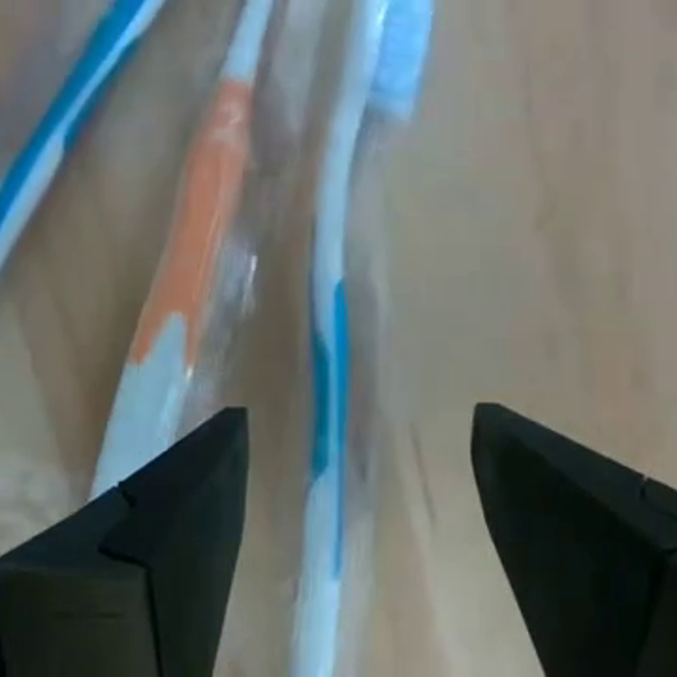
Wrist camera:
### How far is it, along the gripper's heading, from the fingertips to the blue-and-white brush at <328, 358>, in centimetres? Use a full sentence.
Moving straight along its axis, the tool tip reaches the level of the blue-and-white brush at <328, 358> after 2.1cm.

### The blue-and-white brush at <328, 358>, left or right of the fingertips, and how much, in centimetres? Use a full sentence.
Taken left-right from the claw, the blue-and-white brush at <328, 358> is located 0.8cm to the left.

